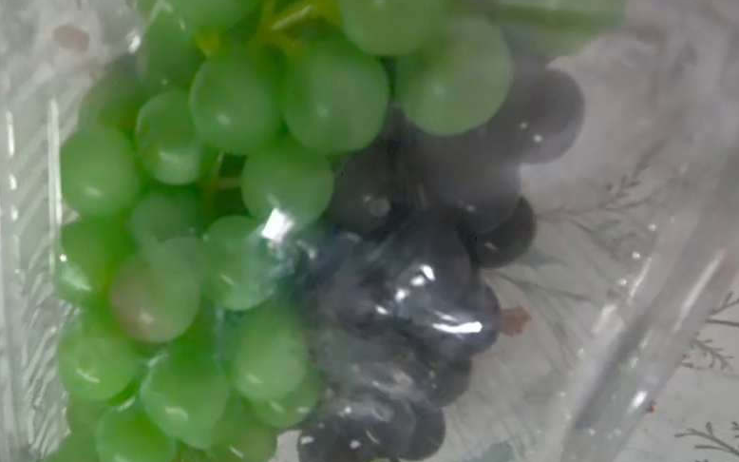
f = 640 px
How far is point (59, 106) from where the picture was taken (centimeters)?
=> 14.4 cm
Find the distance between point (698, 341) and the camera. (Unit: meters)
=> 0.225 m
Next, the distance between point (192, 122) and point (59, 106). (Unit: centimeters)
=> 5.0 cm
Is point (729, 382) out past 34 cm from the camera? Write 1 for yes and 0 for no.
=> 0
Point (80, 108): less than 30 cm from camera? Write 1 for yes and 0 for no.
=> 1
